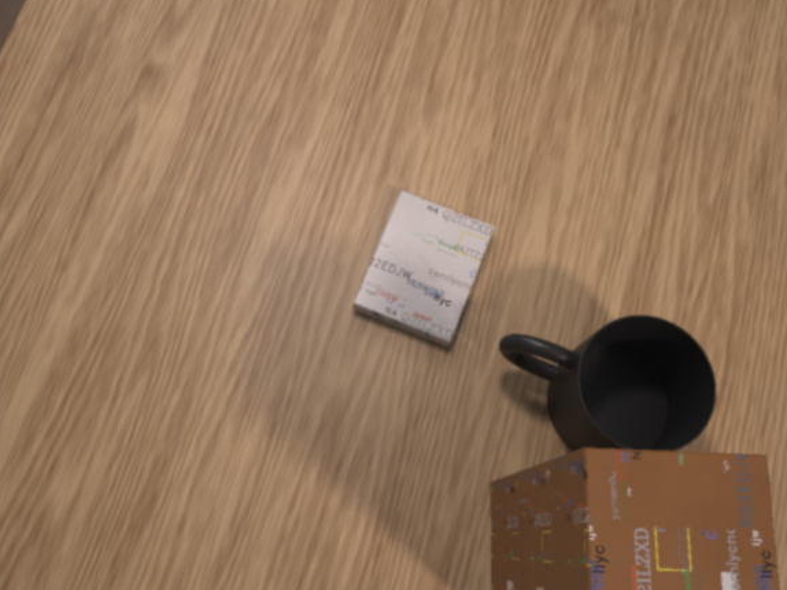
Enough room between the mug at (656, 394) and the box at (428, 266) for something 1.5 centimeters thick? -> yes
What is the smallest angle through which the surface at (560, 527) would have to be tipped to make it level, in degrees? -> roughly 90°
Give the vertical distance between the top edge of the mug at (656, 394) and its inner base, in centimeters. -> roughly 6.1 centimeters
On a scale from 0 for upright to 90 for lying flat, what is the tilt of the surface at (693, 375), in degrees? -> roughly 0°
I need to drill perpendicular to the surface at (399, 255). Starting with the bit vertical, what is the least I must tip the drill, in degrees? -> roughly 0°
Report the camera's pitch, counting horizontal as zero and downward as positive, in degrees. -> roughly 73°
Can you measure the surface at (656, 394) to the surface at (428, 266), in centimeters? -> roughly 15.3 centimeters
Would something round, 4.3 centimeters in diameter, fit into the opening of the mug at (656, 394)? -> yes
